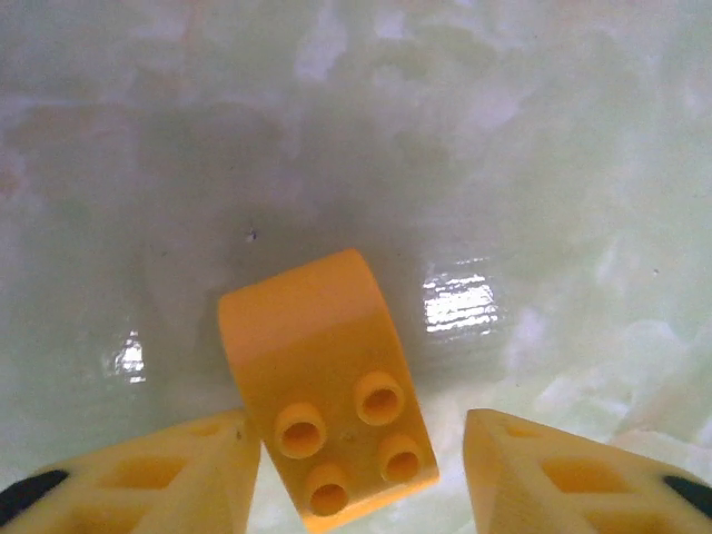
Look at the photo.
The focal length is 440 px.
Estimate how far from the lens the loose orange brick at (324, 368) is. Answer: About 81 millimetres.
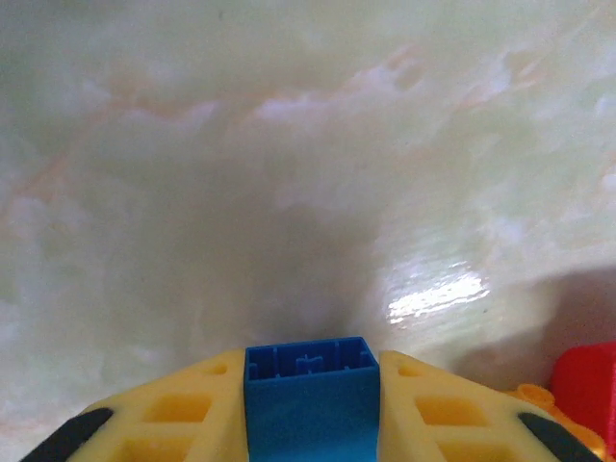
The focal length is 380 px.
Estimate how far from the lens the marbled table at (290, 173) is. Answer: About 95 millimetres.
